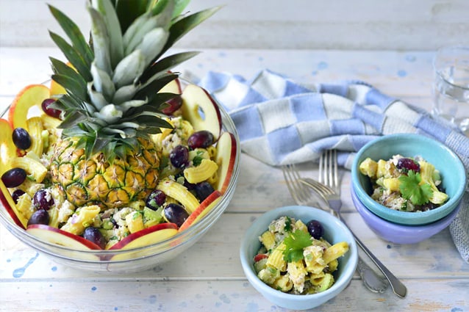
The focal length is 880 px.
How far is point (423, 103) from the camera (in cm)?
109.7
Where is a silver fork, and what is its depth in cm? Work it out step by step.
Location: (332, 197)
Edge pixels: (319, 160), (400, 296)
Size in pixels = sqrt((400 - 319)**2 + (296 - 160)**2) = 158 px
Actual size ~ 17.8 cm
Depth = focal length * actual size / size in pixels = 880 * 17.8 / 158 = 99.1 cm
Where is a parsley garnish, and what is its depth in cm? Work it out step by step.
Location: (414, 189)
Edge pixels: (402, 175), (428, 201)
Size in pixels = sqrt((428 - 402)**2 + (201 - 175)**2) = 37 px
Actual size ~ 3.7 cm
Depth = focal length * actual size / size in pixels = 880 * 3.7 / 37 = 88.0 cm
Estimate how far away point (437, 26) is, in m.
1.175
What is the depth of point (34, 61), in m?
1.141
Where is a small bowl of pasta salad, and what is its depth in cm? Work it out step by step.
Location: (298, 257)
Edge pixels: (240, 251), (356, 263)
Size in pixels = sqrt((356 - 240)**2 + (263 - 251)**2) = 117 px
Actual size ~ 11.4 cm
Depth = focal length * actual size / size in pixels = 880 * 11.4 / 117 = 85.7 cm
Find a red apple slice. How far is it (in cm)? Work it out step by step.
Location: (61, 238)
Edge pixels: (27, 227), (101, 249)
Size in pixels = sqrt((101 - 27)**2 + (249 - 227)**2) = 77 px
Actual size ~ 7.3 cm
Depth = focal length * actual size / size in pixels = 880 * 7.3 / 77 = 83.4 cm
